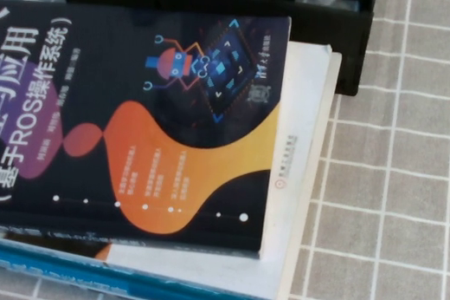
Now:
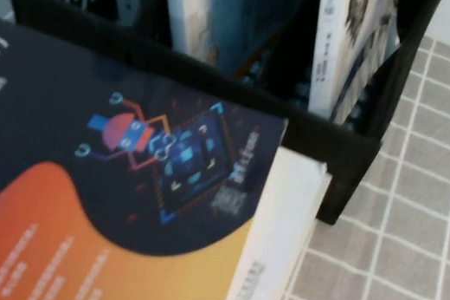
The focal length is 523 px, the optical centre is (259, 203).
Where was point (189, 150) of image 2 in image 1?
[221, 64]
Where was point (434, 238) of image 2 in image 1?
[445, 83]
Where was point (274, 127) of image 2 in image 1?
[281, 26]
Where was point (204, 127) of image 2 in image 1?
[228, 43]
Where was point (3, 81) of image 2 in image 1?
[78, 50]
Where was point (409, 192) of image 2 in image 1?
[418, 48]
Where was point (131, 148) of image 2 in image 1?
[179, 75]
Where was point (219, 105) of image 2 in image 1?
[235, 21]
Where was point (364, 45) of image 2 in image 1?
out of view
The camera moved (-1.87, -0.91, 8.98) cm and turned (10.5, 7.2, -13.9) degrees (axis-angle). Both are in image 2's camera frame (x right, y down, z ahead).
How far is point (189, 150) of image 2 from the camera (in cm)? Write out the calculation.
In image 1: (221, 64)
Lens distortion: small
Corrected for the turn = (221, 64) rotated by (-10.5, -7.2, 13.9) degrees = (179, 148)
Parallax in x = 179 - 189 = -10 px
Pixels from centre = 179 - 259 = -80 px
Depth = (focal length · move right - pixels from centre · move ahead) / parallax = (523 · (-1.87) - (-80) · 8.98) / (-10) = (-978.01 - (-718.4)) / (-10) = -259.61 / (-10) = 26.0 cm
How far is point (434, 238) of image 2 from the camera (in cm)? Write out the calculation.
In image 1: (445, 83)
Lens distortion: small
Corrected for the turn = (445, 83) rotated by (-10.5, -7.2, 13.9) degrees = (382, 220)
Parallax in x = 382 - 434 = -52 px
Pixels from centre = 382 - 259 = 123 px
Depth = (focal length · move right - pixels from centre · move ahead) / parallax = (523 · (-1.87) - 123 · 8.98) / (-52) = (-978.01 - 1104.54) / (-52) = -2082.55 / (-52) = 40.0 cm
